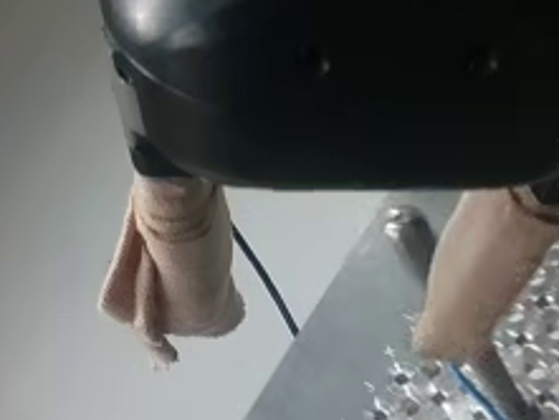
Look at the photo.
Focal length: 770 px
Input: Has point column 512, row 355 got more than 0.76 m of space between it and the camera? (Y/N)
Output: N.
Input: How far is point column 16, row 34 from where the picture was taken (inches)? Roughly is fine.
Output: Point column 16, row 34 appears at a camera distance of 82 in.
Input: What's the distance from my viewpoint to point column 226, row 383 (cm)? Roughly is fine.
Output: From the viewpoint of this photo, point column 226, row 383 is 125 cm away.
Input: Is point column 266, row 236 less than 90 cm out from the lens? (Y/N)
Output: N.
